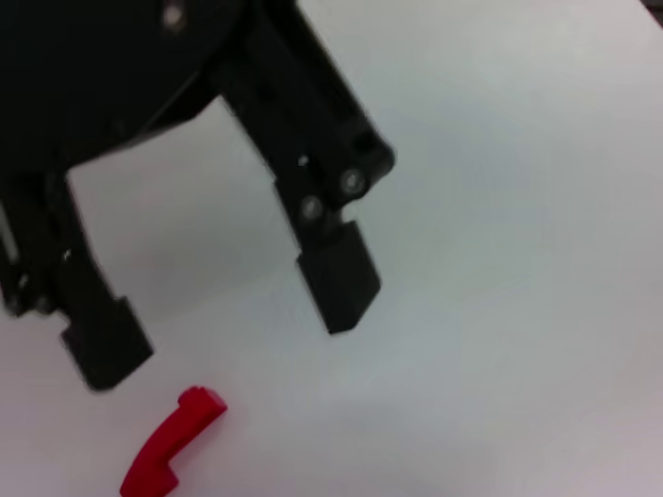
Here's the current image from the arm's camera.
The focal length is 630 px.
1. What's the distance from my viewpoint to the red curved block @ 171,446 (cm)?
23.8
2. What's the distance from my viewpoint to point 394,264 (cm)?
26.1
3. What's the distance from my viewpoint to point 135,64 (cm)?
11.7
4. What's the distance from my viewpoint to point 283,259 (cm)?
26.9
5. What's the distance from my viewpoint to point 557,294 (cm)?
24.8
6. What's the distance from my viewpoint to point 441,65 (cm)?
28.7
